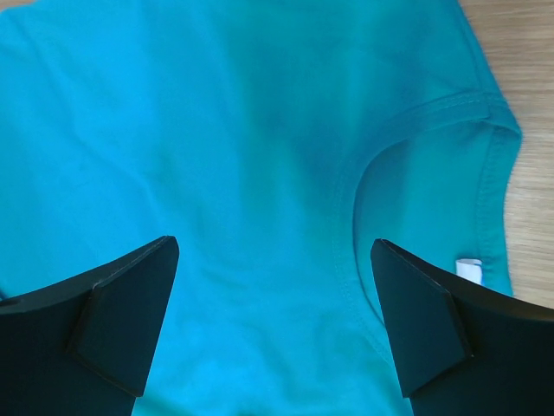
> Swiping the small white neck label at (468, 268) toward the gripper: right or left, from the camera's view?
Left
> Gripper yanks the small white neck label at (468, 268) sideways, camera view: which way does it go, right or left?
Left
